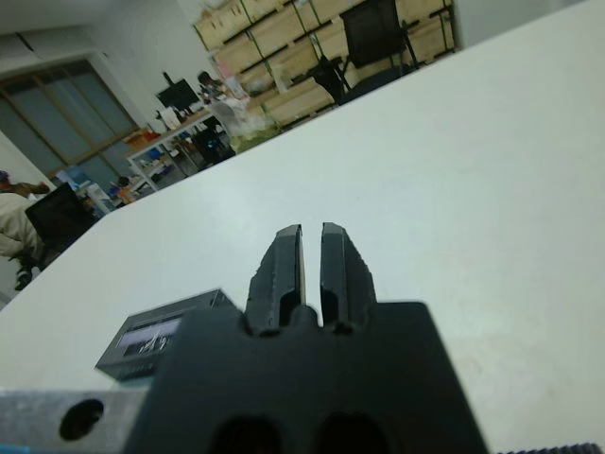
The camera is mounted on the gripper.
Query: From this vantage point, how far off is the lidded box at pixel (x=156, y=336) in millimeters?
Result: 232 millimetres
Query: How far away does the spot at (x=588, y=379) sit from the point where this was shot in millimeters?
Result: 114 millimetres
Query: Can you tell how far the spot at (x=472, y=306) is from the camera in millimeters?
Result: 160 millimetres
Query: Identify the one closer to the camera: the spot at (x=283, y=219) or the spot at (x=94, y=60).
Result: the spot at (x=283, y=219)
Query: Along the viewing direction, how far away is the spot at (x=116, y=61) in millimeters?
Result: 3255 millimetres
